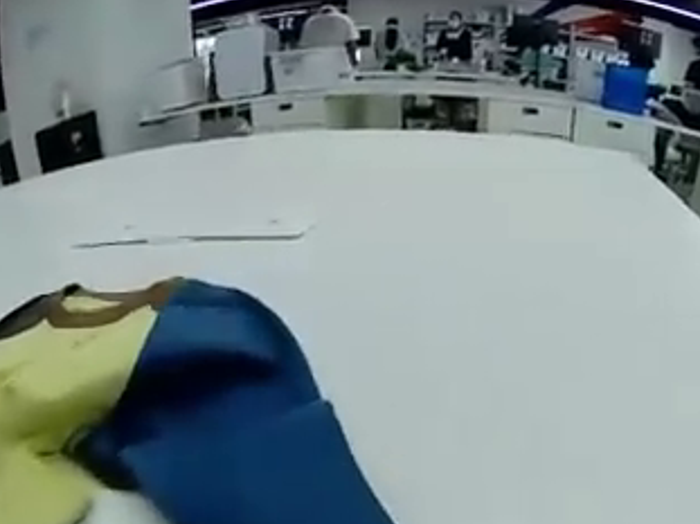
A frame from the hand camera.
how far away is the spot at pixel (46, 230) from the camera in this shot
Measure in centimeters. Roughly 59.6 cm.
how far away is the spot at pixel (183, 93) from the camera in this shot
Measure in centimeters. Roughly 249.0 cm.
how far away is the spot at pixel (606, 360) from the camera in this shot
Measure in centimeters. Roughly 24.5 cm.
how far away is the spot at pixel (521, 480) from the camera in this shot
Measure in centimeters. Roughly 17.6 cm.
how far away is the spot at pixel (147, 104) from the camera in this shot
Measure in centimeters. Roughly 268.0 cm.
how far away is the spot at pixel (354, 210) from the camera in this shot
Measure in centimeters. Roughly 48.4 cm.
